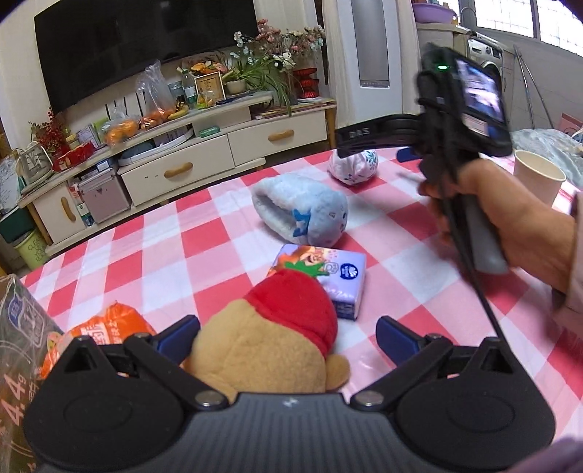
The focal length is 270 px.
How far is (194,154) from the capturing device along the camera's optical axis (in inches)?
42.95

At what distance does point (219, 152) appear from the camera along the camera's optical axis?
3.728 ft

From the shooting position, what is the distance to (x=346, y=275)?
0.187m

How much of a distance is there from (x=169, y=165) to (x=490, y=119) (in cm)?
117.8

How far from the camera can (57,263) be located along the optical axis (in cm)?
30.0

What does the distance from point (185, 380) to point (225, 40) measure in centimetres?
148.6

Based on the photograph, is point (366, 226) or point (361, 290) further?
point (366, 226)

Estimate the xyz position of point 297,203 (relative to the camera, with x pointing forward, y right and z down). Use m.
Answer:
(0.223, 0.006, -0.044)

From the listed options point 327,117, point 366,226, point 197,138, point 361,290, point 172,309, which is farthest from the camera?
point 327,117

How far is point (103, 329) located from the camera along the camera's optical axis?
0.407 feet

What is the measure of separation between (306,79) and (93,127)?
1137 mm

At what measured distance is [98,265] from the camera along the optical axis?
0.919ft

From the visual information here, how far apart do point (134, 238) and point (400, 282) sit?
31.2cm

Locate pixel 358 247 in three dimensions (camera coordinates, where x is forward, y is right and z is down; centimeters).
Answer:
(24.4, 6.2, -0.8)

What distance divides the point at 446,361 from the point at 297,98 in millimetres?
1473

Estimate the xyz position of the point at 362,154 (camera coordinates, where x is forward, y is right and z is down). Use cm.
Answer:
(30.3, 8.7, -12.2)

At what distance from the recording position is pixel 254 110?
3.842 ft

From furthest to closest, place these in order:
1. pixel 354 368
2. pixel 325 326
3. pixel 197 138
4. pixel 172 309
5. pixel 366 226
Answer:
pixel 197 138 → pixel 366 226 → pixel 172 309 → pixel 354 368 → pixel 325 326

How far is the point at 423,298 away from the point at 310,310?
0.365 ft

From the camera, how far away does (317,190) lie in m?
0.230

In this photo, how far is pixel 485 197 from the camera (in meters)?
0.162

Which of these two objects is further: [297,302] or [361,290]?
[361,290]

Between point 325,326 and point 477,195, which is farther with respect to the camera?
point 477,195
